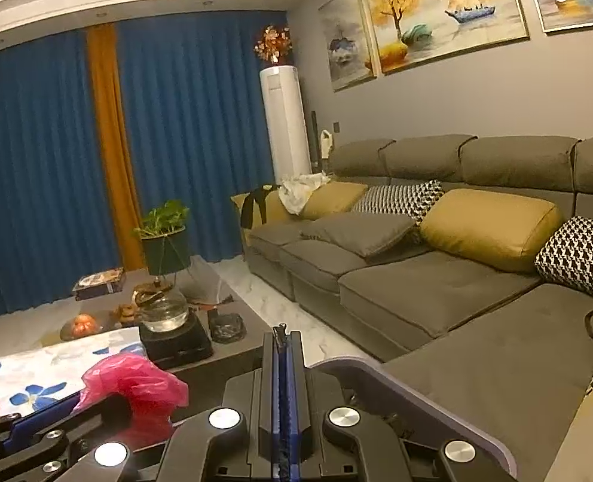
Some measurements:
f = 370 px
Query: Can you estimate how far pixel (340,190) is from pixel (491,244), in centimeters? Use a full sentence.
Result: The vector from pixel (491,244) to pixel (340,190) has a length of 128 centimeters.
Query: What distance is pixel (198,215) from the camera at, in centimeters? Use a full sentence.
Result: From the viewpoint of this photo, pixel (198,215) is 330 centimeters away.
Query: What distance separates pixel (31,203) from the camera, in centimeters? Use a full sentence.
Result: Measured from the camera, pixel (31,203) is 260 centimeters away.
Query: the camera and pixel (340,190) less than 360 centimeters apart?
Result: yep
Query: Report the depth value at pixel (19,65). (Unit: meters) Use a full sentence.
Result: The depth of pixel (19,65) is 2.34 meters.
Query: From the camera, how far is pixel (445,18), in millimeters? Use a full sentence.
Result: From the lens, pixel (445,18) is about 1734 millimeters away.
